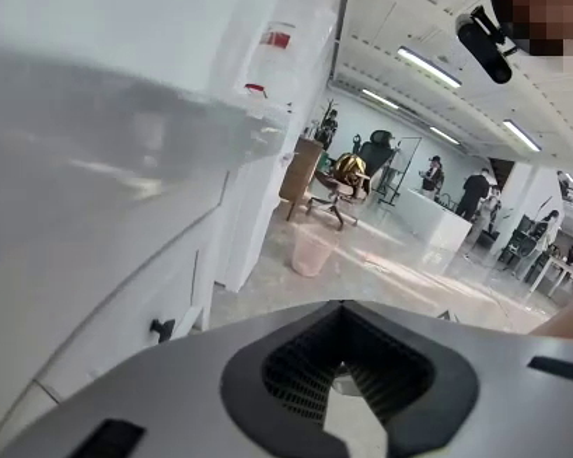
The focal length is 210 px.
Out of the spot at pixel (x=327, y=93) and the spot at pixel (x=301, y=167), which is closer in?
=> spot at pixel (x=301, y=167)
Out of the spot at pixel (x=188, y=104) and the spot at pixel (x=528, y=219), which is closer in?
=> spot at pixel (x=188, y=104)
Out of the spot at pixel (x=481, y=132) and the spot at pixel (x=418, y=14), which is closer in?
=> spot at pixel (x=418, y=14)
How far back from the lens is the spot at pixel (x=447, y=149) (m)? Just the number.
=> 4.39
